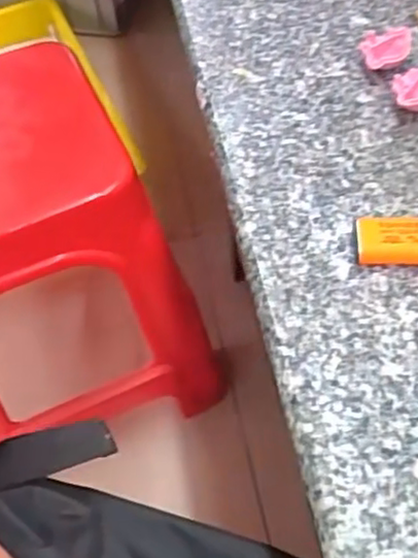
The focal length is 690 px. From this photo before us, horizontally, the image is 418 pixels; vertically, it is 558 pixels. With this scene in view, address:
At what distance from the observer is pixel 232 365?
40.93 inches

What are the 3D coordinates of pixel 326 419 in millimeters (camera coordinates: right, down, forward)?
(50, 58, 294)

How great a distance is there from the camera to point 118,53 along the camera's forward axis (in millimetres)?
1545

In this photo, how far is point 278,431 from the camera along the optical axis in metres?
0.990

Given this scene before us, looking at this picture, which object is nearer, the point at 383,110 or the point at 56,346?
the point at 383,110

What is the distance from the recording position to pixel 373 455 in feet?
0.934

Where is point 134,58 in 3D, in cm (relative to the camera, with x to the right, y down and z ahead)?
(-17.2, -50.5, 155.1)

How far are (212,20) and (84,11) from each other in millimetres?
1152

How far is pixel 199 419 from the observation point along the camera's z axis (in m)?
1.038

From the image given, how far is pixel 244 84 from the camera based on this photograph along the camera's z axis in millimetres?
405

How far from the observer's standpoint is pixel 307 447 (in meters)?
0.289

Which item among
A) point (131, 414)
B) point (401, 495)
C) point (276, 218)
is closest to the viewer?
point (401, 495)

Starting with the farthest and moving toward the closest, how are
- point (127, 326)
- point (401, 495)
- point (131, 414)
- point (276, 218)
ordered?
point (127, 326)
point (131, 414)
point (276, 218)
point (401, 495)

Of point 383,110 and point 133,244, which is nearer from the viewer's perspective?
point 383,110

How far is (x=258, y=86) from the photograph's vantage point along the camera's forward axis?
15.89 inches

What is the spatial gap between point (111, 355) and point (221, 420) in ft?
0.731

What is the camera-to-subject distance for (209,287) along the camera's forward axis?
1178 millimetres

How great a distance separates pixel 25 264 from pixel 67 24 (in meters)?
0.908

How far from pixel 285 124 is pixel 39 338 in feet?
2.702

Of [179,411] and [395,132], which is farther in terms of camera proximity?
[179,411]

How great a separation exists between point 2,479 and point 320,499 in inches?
7.26

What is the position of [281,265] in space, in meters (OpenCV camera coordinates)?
(0.035, -0.007, 0.336)

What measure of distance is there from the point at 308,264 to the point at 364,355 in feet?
0.175
